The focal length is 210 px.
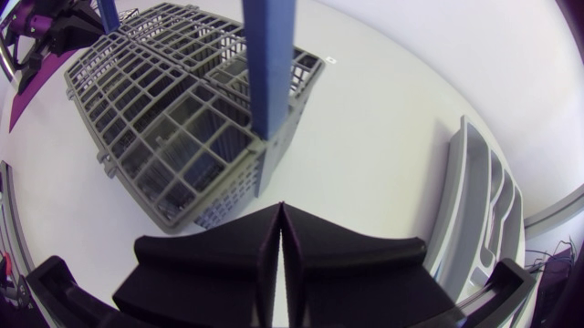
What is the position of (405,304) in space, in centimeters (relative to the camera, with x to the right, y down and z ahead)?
(2.5, 3.2, 2.9)

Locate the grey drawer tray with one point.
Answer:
(474, 210)

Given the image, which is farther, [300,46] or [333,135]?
[300,46]

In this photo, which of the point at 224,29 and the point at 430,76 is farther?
the point at 430,76

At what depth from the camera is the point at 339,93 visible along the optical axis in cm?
29.9

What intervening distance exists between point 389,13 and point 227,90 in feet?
1.76

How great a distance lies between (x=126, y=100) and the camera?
11.8 centimetres

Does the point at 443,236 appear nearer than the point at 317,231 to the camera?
No

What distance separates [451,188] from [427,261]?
0.11 meters

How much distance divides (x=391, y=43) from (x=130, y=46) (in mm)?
547

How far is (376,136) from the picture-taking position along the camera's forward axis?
0.27 m

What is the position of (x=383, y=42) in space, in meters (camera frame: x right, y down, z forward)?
(0.251, -0.279, 0.422)

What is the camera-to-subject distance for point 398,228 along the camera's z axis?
213 millimetres

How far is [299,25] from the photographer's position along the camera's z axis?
38.5 centimetres

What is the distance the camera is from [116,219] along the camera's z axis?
167 millimetres

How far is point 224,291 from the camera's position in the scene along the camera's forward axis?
0.04 metres

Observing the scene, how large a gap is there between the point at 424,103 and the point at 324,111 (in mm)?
237

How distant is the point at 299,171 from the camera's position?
0.753ft
